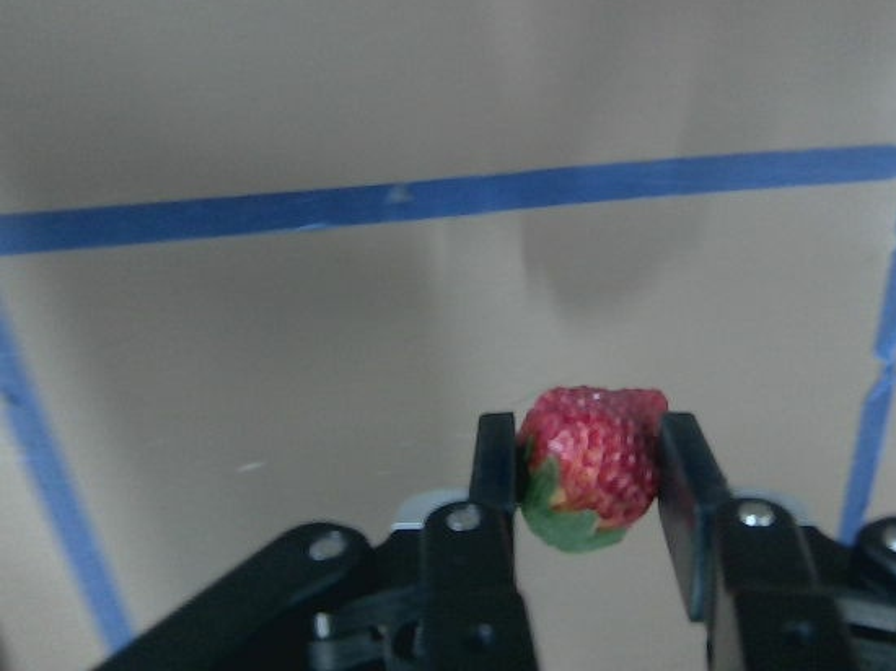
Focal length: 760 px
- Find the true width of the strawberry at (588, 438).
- 25mm.
